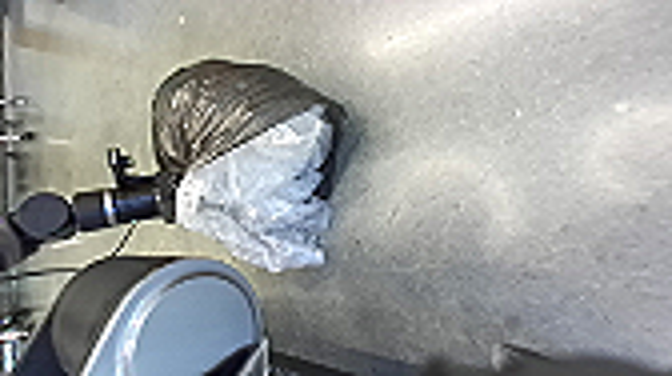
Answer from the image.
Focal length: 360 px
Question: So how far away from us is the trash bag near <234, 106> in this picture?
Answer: 45.4 cm

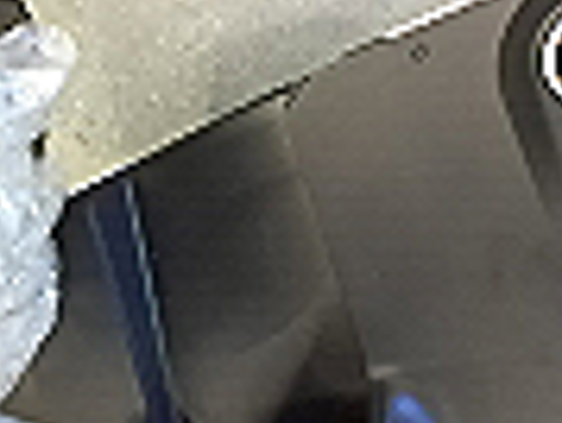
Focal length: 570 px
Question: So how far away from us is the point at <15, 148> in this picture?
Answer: 36.8 cm

